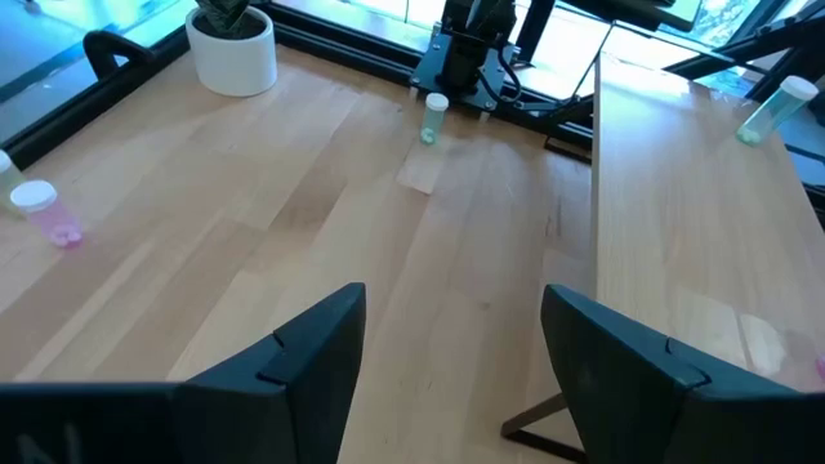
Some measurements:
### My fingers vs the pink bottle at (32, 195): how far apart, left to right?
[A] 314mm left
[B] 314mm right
[A]

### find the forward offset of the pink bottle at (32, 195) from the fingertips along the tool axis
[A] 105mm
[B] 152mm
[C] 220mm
[C]

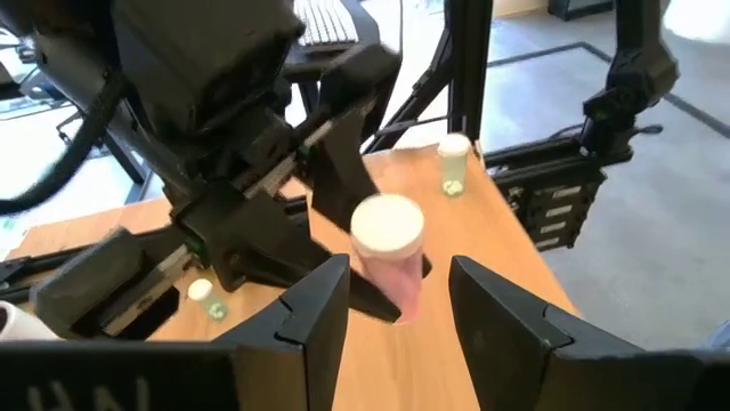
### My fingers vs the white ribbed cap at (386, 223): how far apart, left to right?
4mm left

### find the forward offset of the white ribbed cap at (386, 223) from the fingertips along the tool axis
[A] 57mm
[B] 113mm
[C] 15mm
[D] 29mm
[D]

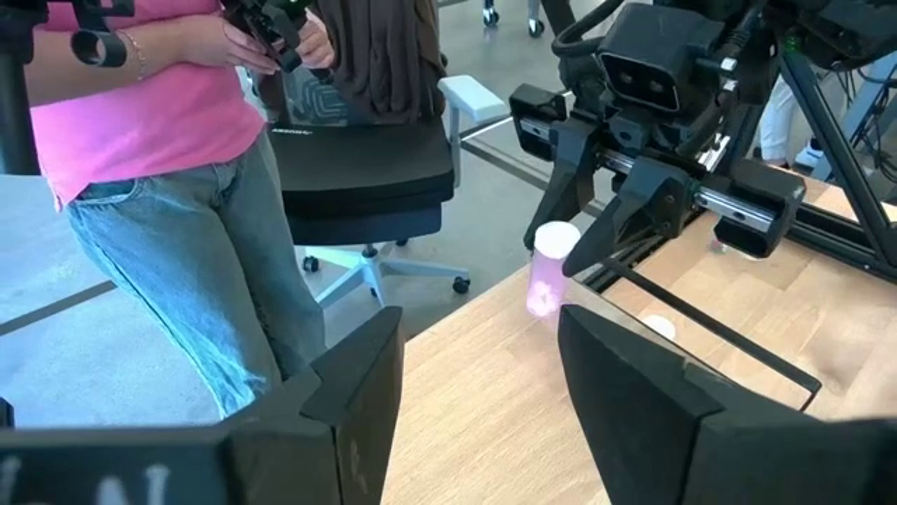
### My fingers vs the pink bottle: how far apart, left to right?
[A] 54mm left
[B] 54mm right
[B]

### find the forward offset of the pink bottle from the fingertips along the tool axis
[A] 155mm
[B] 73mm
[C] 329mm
[A]

